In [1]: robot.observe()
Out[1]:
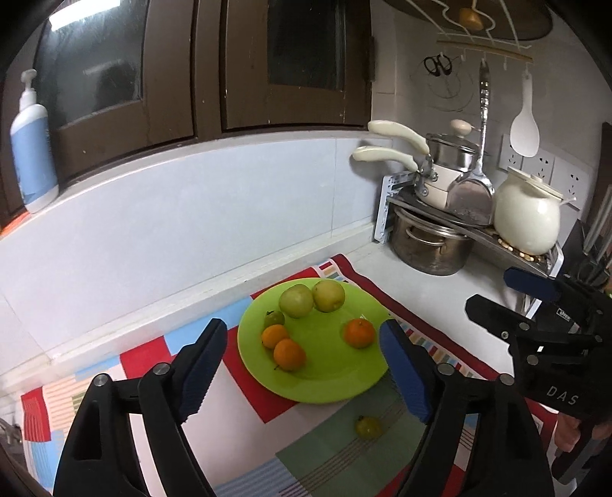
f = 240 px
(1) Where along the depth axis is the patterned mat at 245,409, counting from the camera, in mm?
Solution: 233
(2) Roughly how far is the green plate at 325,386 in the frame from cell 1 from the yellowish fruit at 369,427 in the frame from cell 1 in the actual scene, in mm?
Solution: 75
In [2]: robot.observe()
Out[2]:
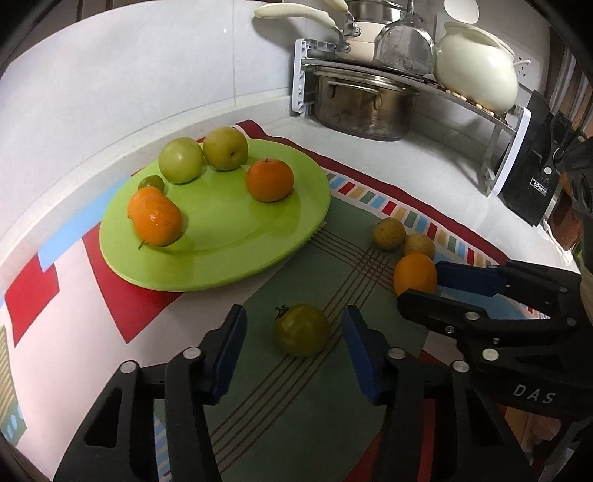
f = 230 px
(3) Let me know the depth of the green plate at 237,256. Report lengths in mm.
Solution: 146
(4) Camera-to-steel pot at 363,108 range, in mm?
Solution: 300
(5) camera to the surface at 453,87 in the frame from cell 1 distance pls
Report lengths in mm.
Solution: 326
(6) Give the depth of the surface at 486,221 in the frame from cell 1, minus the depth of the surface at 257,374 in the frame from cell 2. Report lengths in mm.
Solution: 217
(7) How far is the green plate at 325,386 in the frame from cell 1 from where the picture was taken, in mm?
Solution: 249
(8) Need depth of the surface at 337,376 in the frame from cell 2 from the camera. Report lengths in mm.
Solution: 111
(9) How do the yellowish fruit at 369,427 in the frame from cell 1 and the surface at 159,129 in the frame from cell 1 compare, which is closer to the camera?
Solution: yellowish fruit at 369,427 in the frame from cell 1
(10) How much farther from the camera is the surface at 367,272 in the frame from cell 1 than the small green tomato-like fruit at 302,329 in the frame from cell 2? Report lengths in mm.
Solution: 350
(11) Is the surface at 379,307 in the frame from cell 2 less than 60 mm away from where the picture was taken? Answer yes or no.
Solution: No
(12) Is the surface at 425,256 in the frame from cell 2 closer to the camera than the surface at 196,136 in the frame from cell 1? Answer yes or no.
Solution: Yes
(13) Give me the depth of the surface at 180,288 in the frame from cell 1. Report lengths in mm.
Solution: 314
